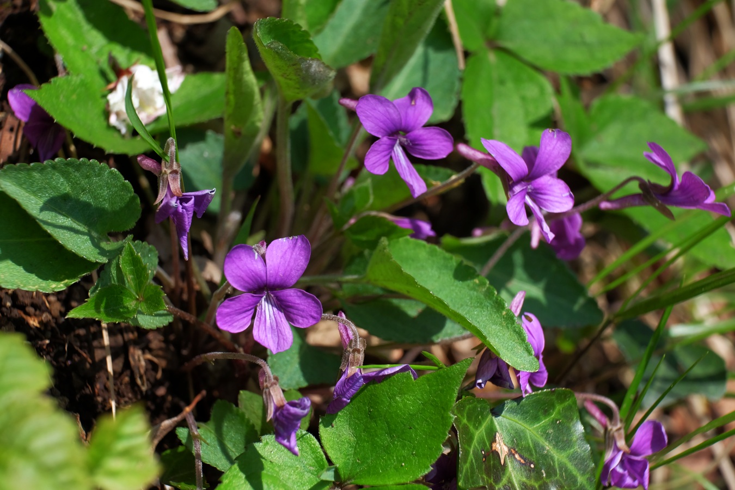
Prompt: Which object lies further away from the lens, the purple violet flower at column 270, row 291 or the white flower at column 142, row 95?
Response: white flower

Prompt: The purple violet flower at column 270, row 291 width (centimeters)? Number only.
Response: 1.9

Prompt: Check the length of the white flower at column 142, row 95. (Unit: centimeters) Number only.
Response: 2.0

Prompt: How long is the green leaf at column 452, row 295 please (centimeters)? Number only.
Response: 3.9

